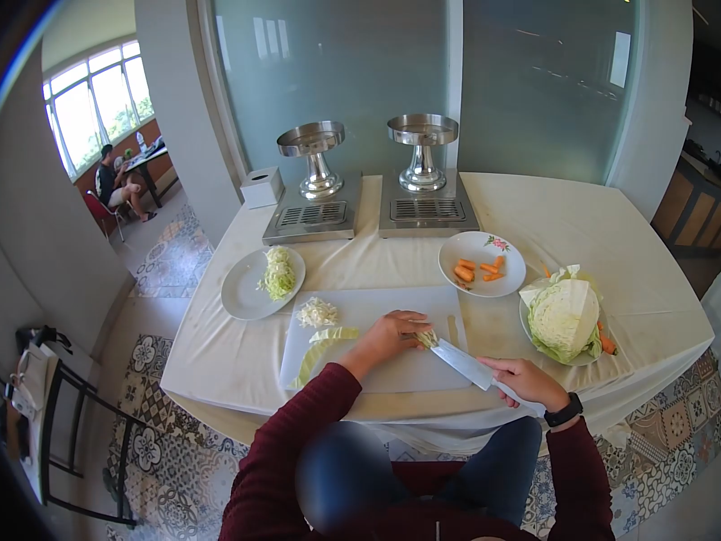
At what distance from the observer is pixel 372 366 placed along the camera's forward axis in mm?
446

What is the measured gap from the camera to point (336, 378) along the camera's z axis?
1.330 feet

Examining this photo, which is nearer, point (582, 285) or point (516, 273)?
point (582, 285)

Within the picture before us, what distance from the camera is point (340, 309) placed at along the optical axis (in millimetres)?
575

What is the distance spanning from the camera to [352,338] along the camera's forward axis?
1.647 ft

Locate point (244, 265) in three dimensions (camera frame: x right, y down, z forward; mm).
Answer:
(-300, -13, 670)

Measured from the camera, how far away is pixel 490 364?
1.312 ft

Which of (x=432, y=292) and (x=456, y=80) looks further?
(x=456, y=80)

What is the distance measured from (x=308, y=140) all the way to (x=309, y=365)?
25.05 inches

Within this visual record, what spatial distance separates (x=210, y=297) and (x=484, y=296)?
67.3cm

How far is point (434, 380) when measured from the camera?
44.3cm

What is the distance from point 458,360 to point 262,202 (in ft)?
2.572

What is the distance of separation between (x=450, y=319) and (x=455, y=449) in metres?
0.734

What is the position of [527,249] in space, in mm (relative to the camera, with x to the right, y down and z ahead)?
(437, -60, 634)

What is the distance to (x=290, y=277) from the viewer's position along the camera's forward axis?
633 mm

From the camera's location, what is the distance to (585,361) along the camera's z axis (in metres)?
0.390

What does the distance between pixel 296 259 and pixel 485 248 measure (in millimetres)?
463

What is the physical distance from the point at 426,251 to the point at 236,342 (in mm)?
493

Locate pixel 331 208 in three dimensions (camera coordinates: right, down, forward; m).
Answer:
(-0.084, -0.177, 0.779)

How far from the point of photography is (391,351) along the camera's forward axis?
0.451 meters

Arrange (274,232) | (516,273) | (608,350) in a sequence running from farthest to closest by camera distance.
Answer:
(274,232) > (516,273) > (608,350)

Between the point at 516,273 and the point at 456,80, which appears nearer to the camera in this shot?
the point at 516,273

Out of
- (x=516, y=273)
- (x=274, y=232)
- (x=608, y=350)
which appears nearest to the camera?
(x=608, y=350)
